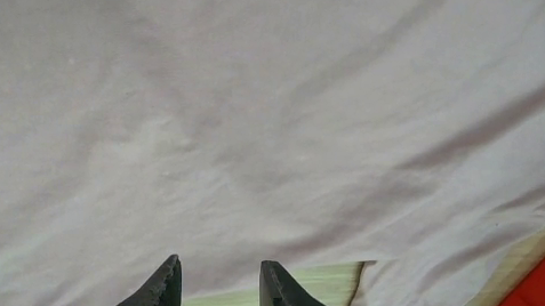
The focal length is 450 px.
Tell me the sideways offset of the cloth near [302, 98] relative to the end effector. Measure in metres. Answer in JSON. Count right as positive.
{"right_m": 0.045}

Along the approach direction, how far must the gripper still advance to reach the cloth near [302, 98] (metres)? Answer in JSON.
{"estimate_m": 0.135}

